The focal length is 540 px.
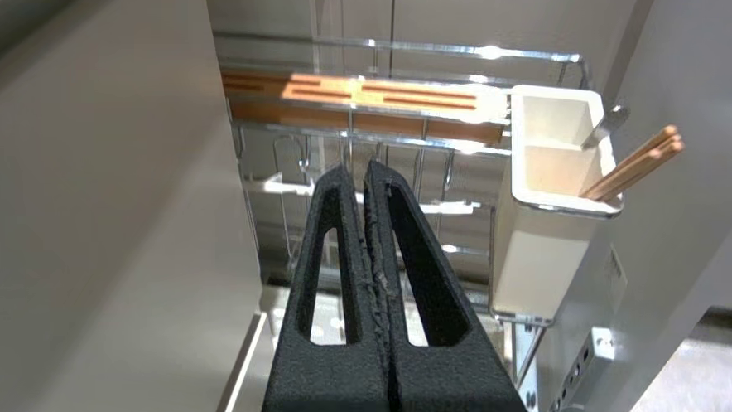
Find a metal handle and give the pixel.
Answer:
(604, 125)

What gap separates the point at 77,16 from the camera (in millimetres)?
204

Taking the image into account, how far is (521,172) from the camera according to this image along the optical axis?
0.445 metres

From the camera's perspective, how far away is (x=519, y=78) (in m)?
0.700

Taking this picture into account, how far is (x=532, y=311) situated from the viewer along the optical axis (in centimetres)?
53.8

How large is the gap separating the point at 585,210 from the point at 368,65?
0.372 metres

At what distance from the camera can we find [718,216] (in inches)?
15.45

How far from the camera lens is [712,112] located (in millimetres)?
422

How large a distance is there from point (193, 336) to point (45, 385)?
153 mm

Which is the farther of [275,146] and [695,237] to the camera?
[275,146]

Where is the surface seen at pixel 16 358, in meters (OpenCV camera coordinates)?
(-0.135, 0.059, 0.195)

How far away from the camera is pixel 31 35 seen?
0.617 feet

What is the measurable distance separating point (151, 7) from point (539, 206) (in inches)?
12.17

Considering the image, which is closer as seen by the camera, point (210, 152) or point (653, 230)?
point (210, 152)

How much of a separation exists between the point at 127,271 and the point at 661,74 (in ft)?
1.665

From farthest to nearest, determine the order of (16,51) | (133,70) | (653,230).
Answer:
(653,230) → (133,70) → (16,51)

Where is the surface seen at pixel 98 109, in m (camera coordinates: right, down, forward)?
(-0.115, -0.041, 0.221)

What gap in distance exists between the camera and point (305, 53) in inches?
25.42
